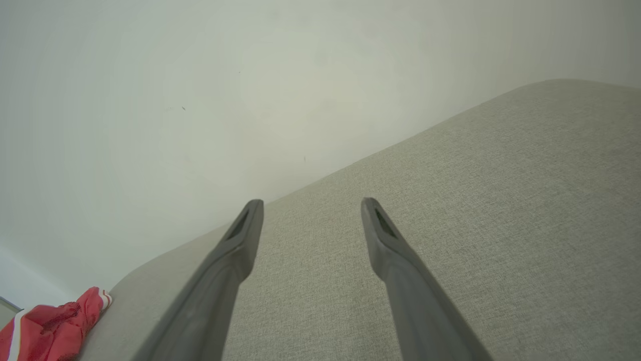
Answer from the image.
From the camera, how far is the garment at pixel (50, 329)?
39.7 cm.
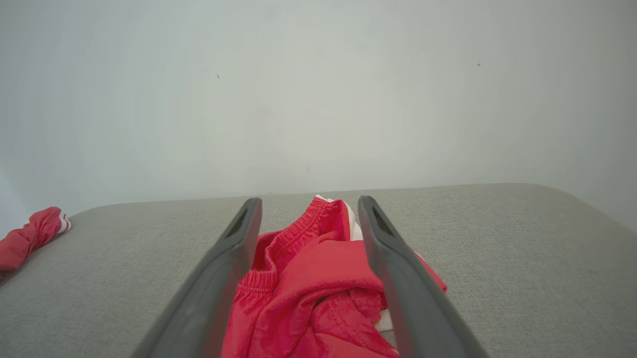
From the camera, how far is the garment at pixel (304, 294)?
18.3 cm.
